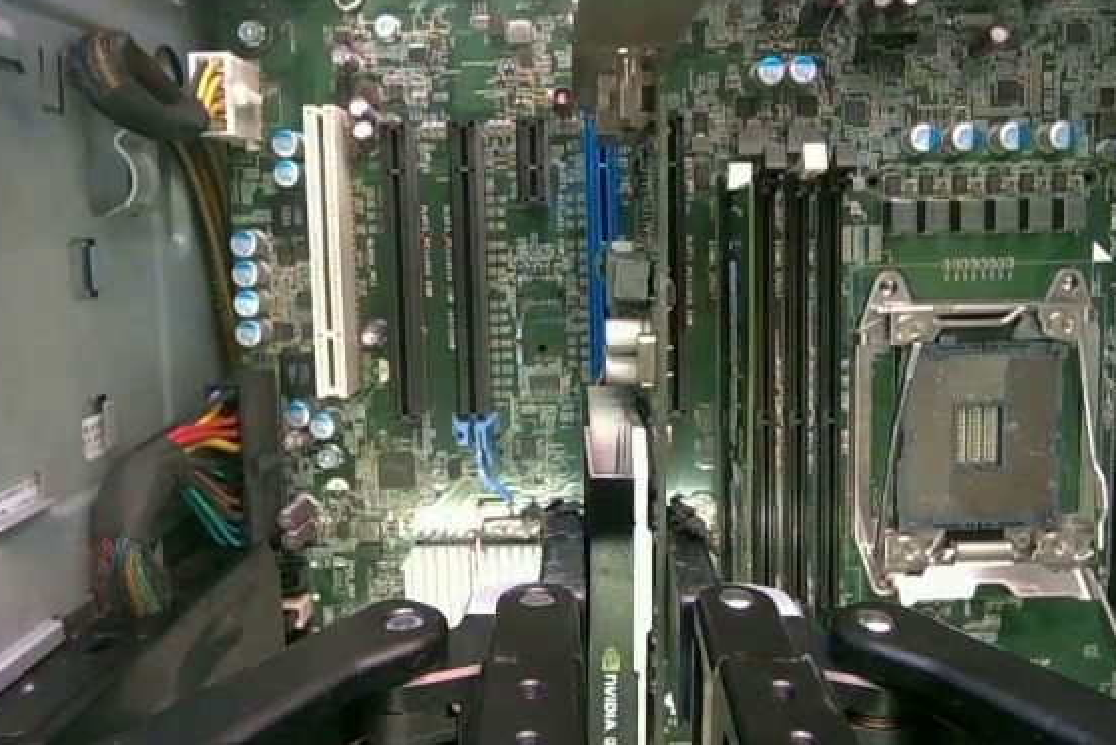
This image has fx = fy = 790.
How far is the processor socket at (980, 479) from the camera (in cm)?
24.3
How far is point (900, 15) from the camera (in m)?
0.23
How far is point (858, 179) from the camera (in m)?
0.24
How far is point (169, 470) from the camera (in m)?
0.20
